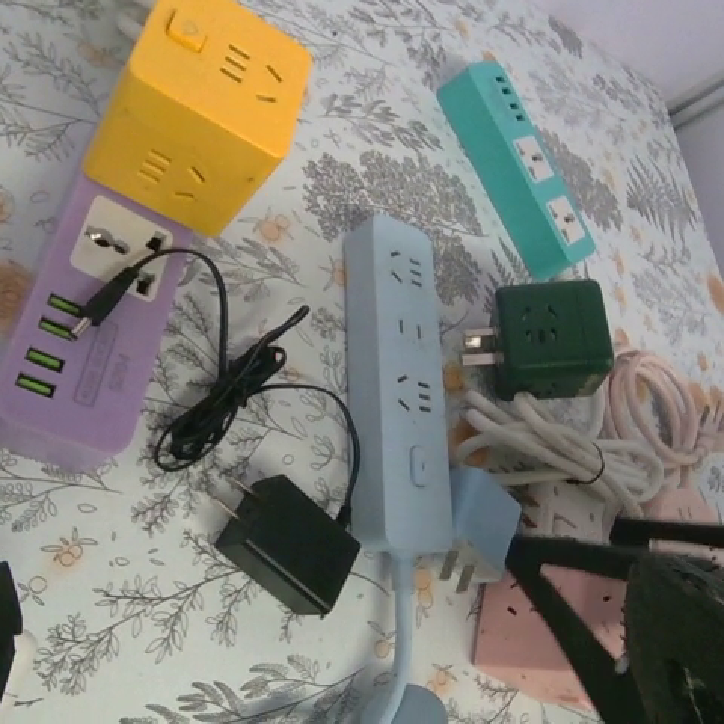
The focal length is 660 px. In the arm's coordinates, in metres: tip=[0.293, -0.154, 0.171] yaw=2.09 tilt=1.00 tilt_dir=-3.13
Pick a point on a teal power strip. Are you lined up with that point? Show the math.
Teal power strip: at (486, 112)
Where the gripper would land if it went straight down: (25, 617)
Error right in the image: about 0.248 m
Error up in the image: about 0.326 m
Image right, in the arm's axes = (cos(yaw), sin(yaw)) = (cos(2.09), sin(2.09)) = (-0.496, 0.868)
Image up, in the arm's axes = (-sin(yaw), cos(yaw)) = (-0.868, -0.496)
Move = error right * image right + error up * image up = 0.248 * (-0.496, 0.868) + 0.326 * (-0.868, -0.496) = (-0.406, 0.054) m
Goal = tip + move = (0.293, -0.154) + (-0.406, 0.054) = (-0.113, -0.100) m
Distance to move = sqrt((-0.406)^2 + 0.054^2) = 0.410 m
Lined up (within 0.02 m)? 0.410 >= 0.02, so no
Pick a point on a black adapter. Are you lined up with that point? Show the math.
Black adapter: at (290, 546)
Where the gripper would land if it went straight down: (25, 617)
Error right in the image: about 0.090 m
Error up in the image: about 0.026 m
Image right, in the arm's axes = (cos(yaw), sin(yaw)) = (cos(2.09), sin(2.09)) = (-0.496, 0.868)
Image up, in the arm's axes = (-sin(yaw), cos(yaw)) = (-0.868, -0.496)
Move = error right * image right + error up * image up = 0.090 * (-0.496, 0.868) + 0.026 * (-0.868, -0.496) = (-0.067, 0.065) m
Goal = tip + move = (0.293, -0.154) + (-0.067, 0.065) = (0.226, -0.089) m
Distance to move = sqrt((-0.067)^2 + 0.065^2) = 0.093 m
Lined up (within 0.02 m)? 0.093 >= 0.02, so no
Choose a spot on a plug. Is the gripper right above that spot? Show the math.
Plug: at (543, 346)
Where the gripper would land if it went straight down: (25, 617)
Error right in the image: about 0.237 m
Error up in the image: about 0.138 m
Image right, in the arm's axes = (cos(yaw), sin(yaw)) = (cos(2.09), sin(2.09)) = (-0.496, 0.868)
Image up, in the arm's axes = (-sin(yaw), cos(yaw)) = (-0.868, -0.496)
Move = error right * image right + error up * image up = 0.237 * (-0.496, 0.868) + 0.138 * (-0.868, -0.496) = (-0.237, 0.137) m
Goal = tip + move = (0.293, -0.154) + (-0.237, 0.137) = (0.056, -0.017) m
Distance to move = sqrt((-0.237)^2 + 0.137^2) = 0.274 m
Lined up (within 0.02 m)? 0.274 >= 0.02, so no
